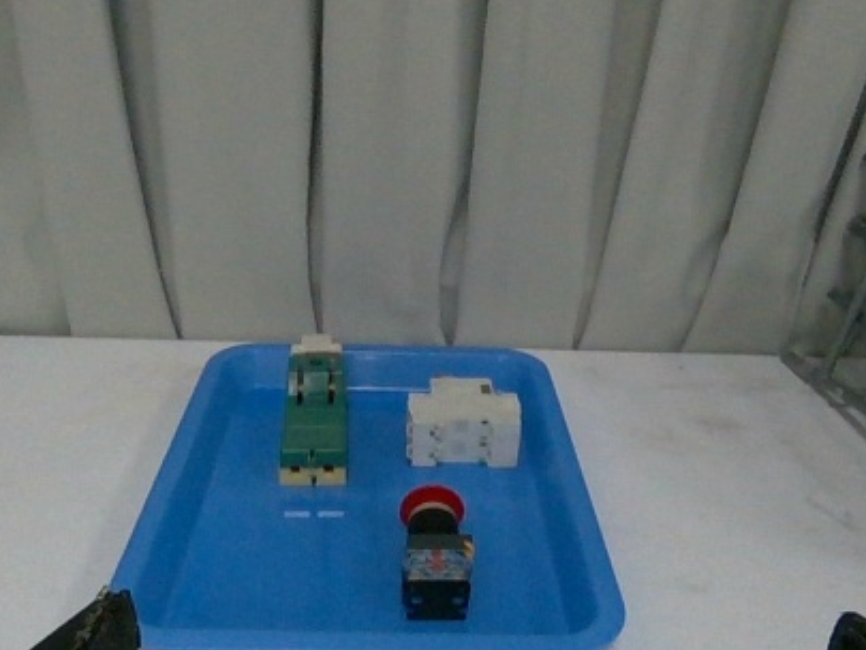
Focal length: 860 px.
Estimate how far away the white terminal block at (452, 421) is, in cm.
58.1
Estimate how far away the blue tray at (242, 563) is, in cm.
49.9
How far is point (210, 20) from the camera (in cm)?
58.3
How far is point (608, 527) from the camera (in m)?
0.534
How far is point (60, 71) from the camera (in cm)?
58.9
